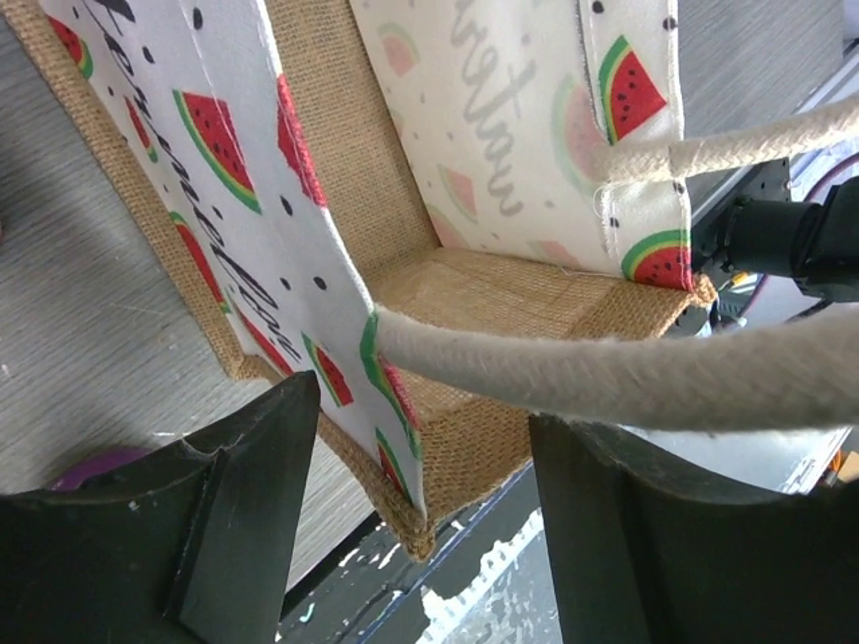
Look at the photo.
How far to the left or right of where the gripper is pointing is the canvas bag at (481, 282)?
right by 0.025 m
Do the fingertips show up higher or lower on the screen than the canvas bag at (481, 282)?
lower
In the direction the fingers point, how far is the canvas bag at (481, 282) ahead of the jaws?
approx. 0.080 m
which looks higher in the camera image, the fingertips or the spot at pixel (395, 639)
the fingertips
